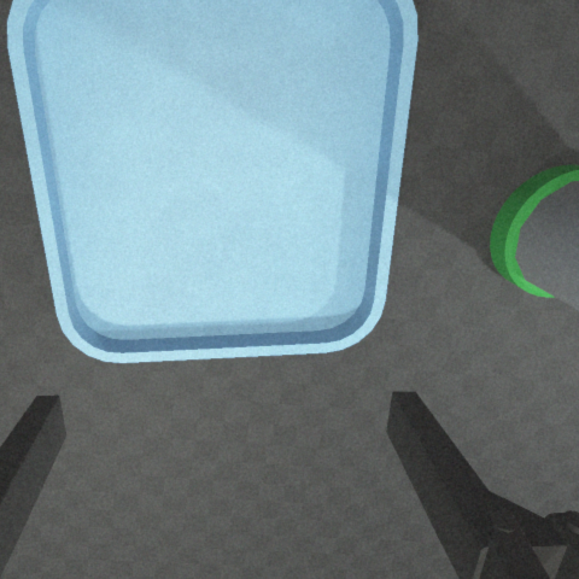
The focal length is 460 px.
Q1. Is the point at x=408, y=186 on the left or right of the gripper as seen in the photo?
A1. right

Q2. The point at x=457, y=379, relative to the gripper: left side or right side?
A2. right

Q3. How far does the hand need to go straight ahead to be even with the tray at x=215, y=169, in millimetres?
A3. 184

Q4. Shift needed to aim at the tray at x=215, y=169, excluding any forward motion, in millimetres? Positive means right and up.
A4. -6, 47

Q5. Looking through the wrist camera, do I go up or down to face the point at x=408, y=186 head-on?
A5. up

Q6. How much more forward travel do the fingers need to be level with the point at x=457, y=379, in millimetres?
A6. 198

